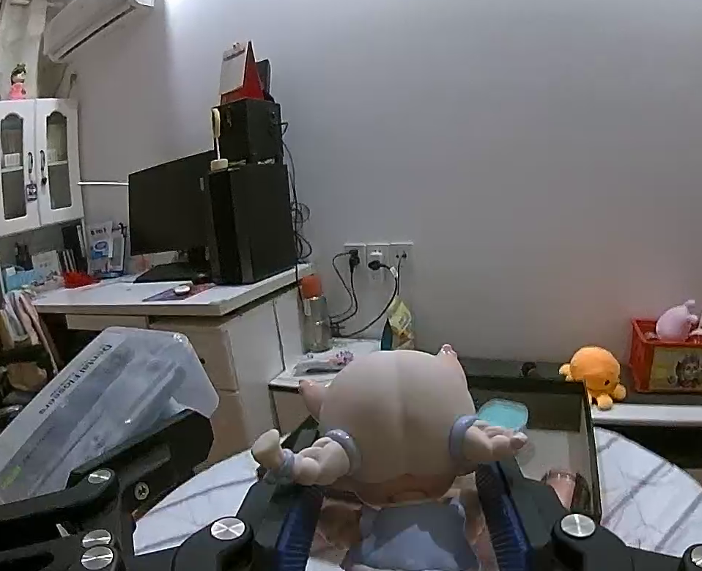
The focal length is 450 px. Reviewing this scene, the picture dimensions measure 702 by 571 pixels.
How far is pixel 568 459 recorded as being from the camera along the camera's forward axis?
1.265 ft

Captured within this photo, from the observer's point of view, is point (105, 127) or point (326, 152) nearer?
point (326, 152)

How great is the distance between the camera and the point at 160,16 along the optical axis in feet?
5.594

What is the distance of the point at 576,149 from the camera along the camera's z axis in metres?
1.187

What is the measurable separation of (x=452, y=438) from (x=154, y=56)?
221.0 cm

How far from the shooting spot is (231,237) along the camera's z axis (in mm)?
1336

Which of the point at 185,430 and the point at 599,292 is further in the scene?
the point at 599,292

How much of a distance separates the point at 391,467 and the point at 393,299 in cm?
142.3

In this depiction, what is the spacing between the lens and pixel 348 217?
1532 mm

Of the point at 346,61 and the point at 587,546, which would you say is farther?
the point at 346,61

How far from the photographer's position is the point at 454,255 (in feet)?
4.635

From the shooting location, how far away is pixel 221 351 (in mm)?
1186

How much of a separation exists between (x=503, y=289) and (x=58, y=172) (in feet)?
7.343

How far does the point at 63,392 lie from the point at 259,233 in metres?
1.287

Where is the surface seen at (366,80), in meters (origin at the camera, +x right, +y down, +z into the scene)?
(0.039, -0.686, 1.401)

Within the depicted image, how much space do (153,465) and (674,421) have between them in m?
1.177

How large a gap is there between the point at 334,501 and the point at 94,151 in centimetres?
250.7

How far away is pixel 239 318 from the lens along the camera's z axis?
4.024 feet

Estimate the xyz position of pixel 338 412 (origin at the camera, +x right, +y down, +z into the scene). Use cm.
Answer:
(-0.3, 2.8, 9.7)

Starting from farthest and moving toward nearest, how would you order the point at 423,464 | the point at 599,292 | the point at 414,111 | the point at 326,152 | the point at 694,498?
the point at 326,152, the point at 414,111, the point at 599,292, the point at 694,498, the point at 423,464

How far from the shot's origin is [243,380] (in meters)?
1.239

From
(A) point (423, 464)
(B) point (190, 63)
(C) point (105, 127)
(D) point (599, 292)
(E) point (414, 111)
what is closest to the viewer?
(A) point (423, 464)

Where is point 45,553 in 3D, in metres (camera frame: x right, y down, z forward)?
(-0.065, 0.051, 0.064)
